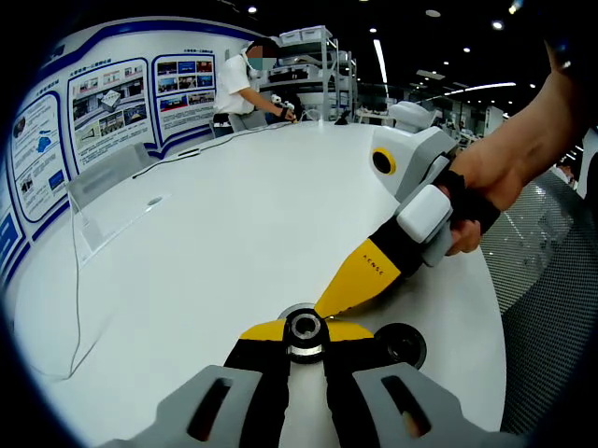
Query: what depth is point x=377, y=112 at
Result: 465.9 centimeters.
Query: From this vantage point, how far off is point x=377, y=218?
Result: 25.6 centimeters.
Query: For this image, determine the depth of point x=161, y=92.
Result: 130.6 centimeters.
Query: Is the gap between the camera and point x=383, y=261 smaller than 19 centimeters? True or false?
Result: True.
Query: What's the camera depth reading for point x=421, y=114?
Result: 13.2 centimeters.
Query: Tell me the distance from the camera to point x=312, y=103.
Result: 228.1 centimeters.
Query: Checking: how far is point x=267, y=166 from my camera right now?
Result: 46.0 centimeters.
